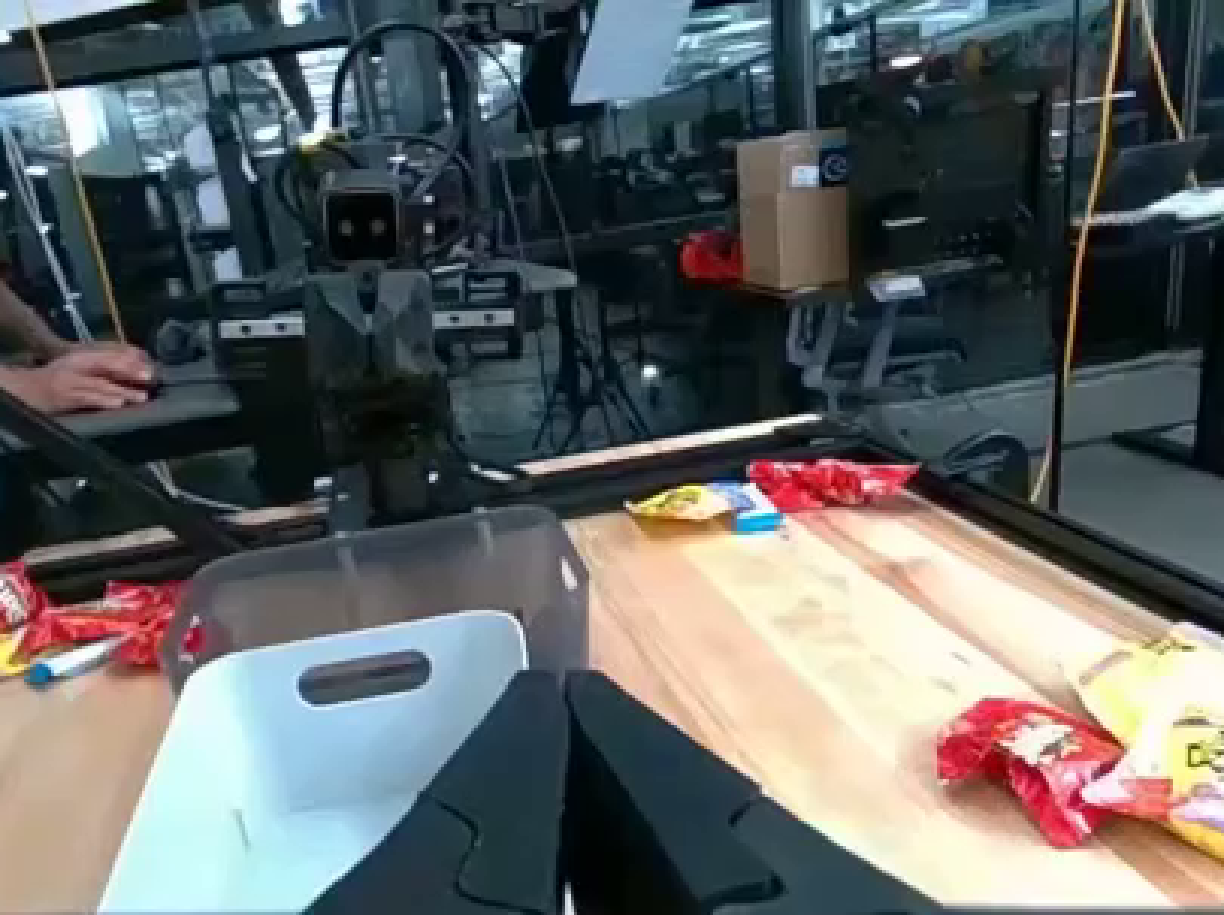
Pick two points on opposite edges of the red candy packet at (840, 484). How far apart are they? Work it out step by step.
True span ≈ 10.4 cm
Edge pixels: (760, 488), (908, 481)
Span in pixels = √((908 − 760)² + (488 − 481)²) = 148 px
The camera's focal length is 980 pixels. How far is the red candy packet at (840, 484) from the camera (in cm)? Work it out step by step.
Distance from the camera = focal length × true span / span in pixels = 980 × 10.4 / 148 = 68.9 cm
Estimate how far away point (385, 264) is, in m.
0.582
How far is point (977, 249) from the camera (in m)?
2.325
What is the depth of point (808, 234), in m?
2.352
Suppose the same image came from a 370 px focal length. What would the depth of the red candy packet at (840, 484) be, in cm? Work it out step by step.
Distance from the camera = focal length × true span / span in pixels = 370 × 10.4 / 148 = 26.0 cm
